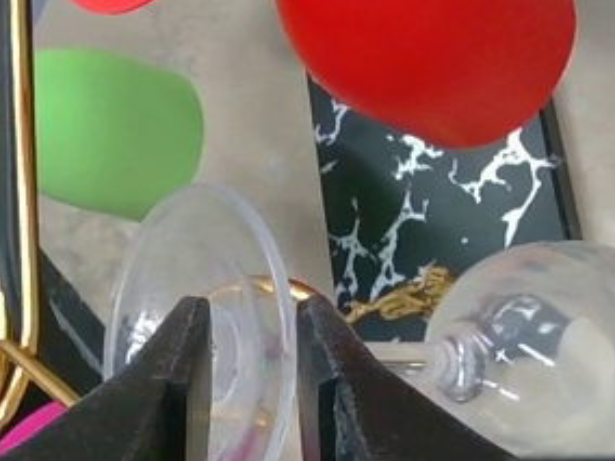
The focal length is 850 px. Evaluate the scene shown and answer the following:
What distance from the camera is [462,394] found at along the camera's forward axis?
0.214 m

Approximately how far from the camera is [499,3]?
278mm

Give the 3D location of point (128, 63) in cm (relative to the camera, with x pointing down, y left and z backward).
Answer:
(-8.2, 8.8, -41.3)

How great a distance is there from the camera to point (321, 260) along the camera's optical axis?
52.5cm

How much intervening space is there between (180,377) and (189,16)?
1.853ft

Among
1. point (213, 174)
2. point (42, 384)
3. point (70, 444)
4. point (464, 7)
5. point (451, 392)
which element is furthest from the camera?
point (213, 174)

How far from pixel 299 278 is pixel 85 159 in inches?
7.25

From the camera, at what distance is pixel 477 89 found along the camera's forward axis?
11.33 inches

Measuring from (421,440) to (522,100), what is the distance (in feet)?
0.784

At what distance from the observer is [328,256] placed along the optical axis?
0.523 m

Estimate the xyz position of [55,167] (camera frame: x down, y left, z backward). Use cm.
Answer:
(-2.9, 11.8, -39.2)

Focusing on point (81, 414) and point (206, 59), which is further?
point (206, 59)

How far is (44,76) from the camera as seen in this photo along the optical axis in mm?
383

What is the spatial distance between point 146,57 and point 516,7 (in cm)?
42.9

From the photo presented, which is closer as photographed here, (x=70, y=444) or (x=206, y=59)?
(x=70, y=444)

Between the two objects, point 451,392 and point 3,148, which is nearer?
point 451,392

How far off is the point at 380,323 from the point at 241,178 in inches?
6.35

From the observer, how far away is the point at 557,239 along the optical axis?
1.364 feet

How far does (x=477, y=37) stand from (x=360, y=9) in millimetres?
44

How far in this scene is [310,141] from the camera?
545 mm

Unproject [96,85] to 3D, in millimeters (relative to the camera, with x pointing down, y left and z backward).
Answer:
(-68, 100, -394)

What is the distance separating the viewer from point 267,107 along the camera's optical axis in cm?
57.3

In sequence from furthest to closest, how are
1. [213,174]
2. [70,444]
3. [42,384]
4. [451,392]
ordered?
[213,174]
[42,384]
[451,392]
[70,444]
